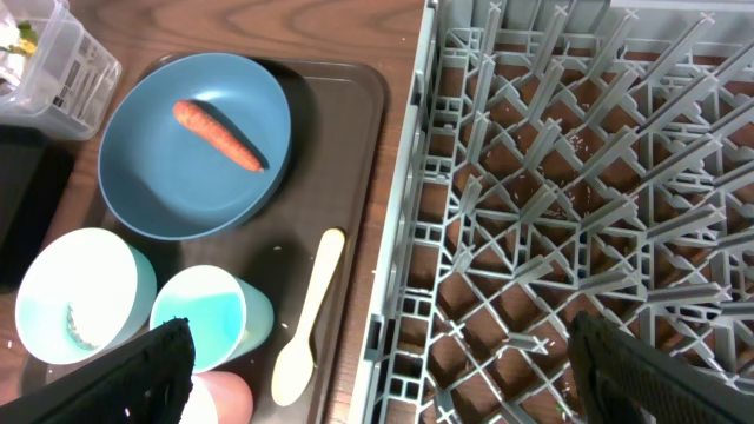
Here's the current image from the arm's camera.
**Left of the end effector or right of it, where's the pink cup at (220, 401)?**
Left.

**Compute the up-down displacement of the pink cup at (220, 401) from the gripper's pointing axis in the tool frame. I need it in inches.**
7.3 inches down.

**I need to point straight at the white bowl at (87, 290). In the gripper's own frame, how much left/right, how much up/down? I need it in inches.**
11.6 inches to the left and 6.5 inches down.

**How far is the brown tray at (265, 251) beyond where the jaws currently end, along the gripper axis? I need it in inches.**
10.0 inches.

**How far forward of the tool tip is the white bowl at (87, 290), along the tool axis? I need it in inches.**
9.6 inches.

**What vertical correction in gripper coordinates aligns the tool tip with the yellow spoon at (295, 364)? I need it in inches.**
7.6 inches down.

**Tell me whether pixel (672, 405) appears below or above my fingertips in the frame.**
Below.

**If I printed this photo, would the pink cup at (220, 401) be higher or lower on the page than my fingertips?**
Lower.

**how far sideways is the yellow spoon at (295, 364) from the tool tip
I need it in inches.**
2.8 inches to the left.

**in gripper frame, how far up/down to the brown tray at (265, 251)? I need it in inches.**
4.9 inches down.

